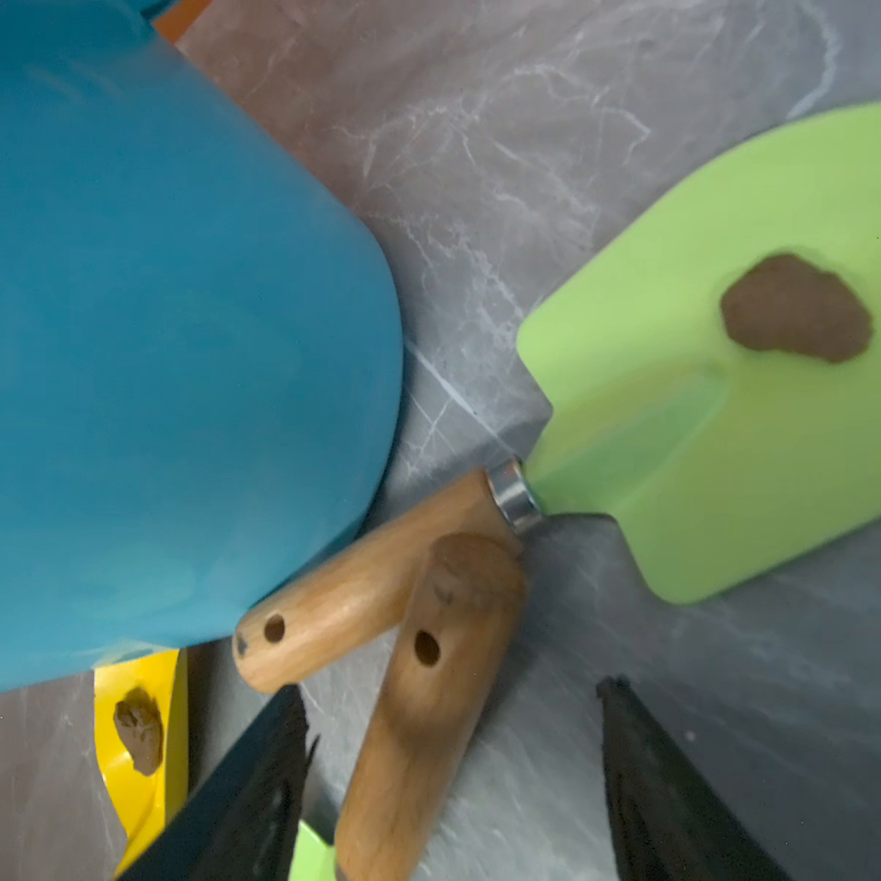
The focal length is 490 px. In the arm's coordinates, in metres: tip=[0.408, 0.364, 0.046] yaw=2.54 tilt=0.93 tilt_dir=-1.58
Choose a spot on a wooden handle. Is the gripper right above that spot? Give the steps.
Wooden handle: at (412, 687)
Spot straight below the gripper: (470, 707)
Gap right in the picture: about -0.009 m
Gap up in the picture: about 0.004 m
Picture right, in the arm's axes = (cos(yaw), sin(yaw)) = (cos(2.54), sin(2.54)) = (-0.824, 0.566)
Picture up, in the arm's axes = (-sin(yaw), cos(yaw)) = (-0.566, -0.824)
Move = gap right * picture right + gap up * picture up = -0.009 * (-0.824, 0.566) + 0.004 * (-0.566, -0.824) = (0.005, -0.008) m
Goal = tip + move = (0.408, 0.364) + (0.005, -0.008) = (0.413, 0.356) m
Length of the move = sqrt(0.005^2 + (-0.008)^2) = 0.009 m
Lined up (within 0.02 m)? 0.009 < 0.02, so yes
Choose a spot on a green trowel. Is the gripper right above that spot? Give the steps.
Green trowel: at (316, 854)
Spot straight below the gripper: (470, 707)
Gap right in the picture: about -0.067 m
Gap up in the picture: about -0.049 m
Picture right, in the arm's axes = (cos(yaw), sin(yaw)) = (cos(2.54), sin(2.54)) = (-0.824, 0.566)
Picture up, in the arm's axes = (-sin(yaw), cos(yaw)) = (-0.566, -0.824)
Move = gap right * picture right + gap up * picture up = -0.067 * (-0.824, 0.566) + (-0.049) * (-0.566, -0.824) = (0.083, 0.002) m
Goal = tip + move = (0.408, 0.364) + (0.083, 0.002) = (0.491, 0.366) m
Length of the move = sqrt(0.083^2 + 0.002^2) = 0.083 m
Lined up (within 0.02 m)? 0.083 >= 0.02, so no
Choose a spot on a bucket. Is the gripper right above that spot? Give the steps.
Bucket: at (31, 343)
Spot straight below the gripper: (470, 707)
Gap right in the picture: about -0.032 m
Gap up in the picture: about 0.056 m
Picture right, in the arm's axes = (cos(yaw), sin(yaw)) = (cos(2.54), sin(2.54)) = (-0.824, 0.566)
Picture up, in the arm's axes = (-sin(yaw), cos(yaw)) = (-0.566, -0.824)
Move = gap right * picture right + gap up * picture up = -0.032 * (-0.824, 0.566) + 0.056 * (-0.566, -0.824) = (-0.005, -0.064) m
Goal = tip + move = (0.408, 0.364) + (-0.005, -0.064) = (0.403, 0.300) m
Length of the move = sqrt((-0.005)^2 + (-0.064)^2) = 0.064 m
Lined up (within 0.02 m)? 0.064 >= 0.02, so no
